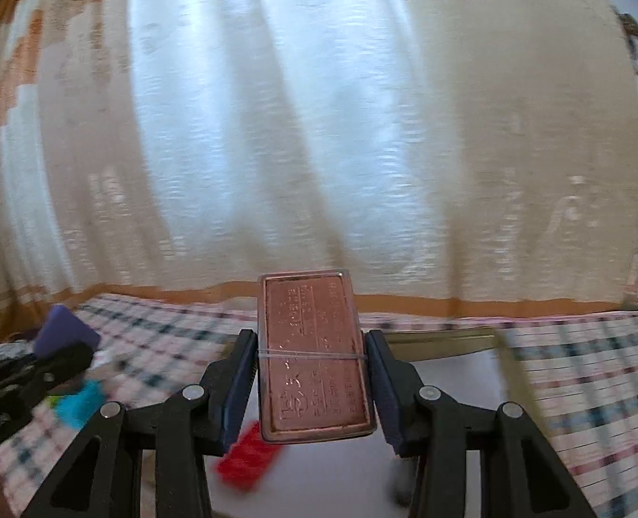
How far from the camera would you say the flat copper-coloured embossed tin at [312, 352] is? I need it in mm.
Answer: 108 millimetres
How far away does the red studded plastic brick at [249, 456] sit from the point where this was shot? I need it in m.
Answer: 0.185 metres
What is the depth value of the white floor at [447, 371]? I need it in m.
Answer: 0.258 metres
